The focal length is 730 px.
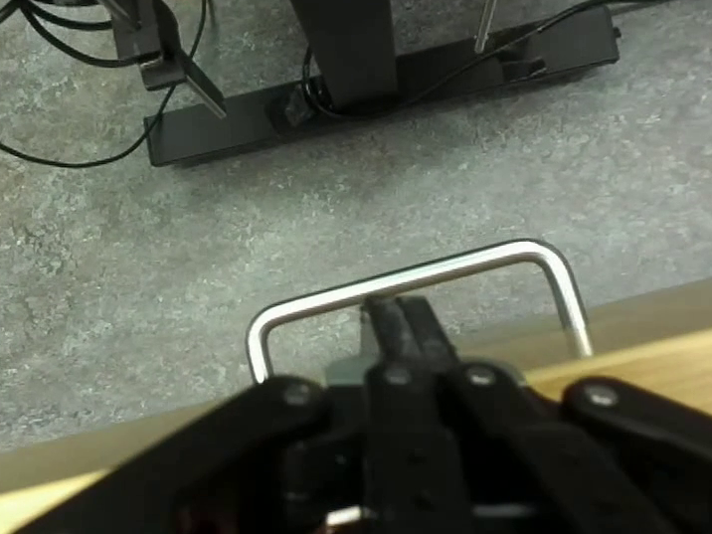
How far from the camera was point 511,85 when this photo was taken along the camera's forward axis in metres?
0.947

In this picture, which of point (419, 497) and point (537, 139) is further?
point (537, 139)

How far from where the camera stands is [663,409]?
12.4 cm

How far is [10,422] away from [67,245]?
0.283 m

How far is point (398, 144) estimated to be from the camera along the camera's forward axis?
1.014 m

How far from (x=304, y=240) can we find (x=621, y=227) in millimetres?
408

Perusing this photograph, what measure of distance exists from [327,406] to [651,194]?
941 mm

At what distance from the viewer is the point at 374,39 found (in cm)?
70.3

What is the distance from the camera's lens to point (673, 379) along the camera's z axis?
17.6cm

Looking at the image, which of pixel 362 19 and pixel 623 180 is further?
pixel 623 180

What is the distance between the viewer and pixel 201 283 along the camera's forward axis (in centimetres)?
103.5

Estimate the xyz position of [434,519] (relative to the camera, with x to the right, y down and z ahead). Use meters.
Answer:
(0.009, 0.030, 0.088)

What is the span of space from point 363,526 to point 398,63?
900mm

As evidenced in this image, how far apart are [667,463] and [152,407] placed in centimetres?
99.3

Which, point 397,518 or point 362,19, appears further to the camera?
point 362,19

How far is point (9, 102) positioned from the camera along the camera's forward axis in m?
1.075

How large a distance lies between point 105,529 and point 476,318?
924mm

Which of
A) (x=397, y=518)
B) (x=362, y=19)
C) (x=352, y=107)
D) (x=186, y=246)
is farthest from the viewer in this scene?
(x=186, y=246)

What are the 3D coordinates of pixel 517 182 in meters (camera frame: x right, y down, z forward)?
(0.209, -0.112, 0.996)

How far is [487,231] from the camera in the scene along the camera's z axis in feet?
3.271

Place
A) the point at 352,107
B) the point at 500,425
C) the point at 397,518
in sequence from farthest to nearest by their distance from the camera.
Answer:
1. the point at 352,107
2. the point at 500,425
3. the point at 397,518

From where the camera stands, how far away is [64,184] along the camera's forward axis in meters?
1.066

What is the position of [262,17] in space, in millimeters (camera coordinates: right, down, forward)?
(-135, -359, 1032)
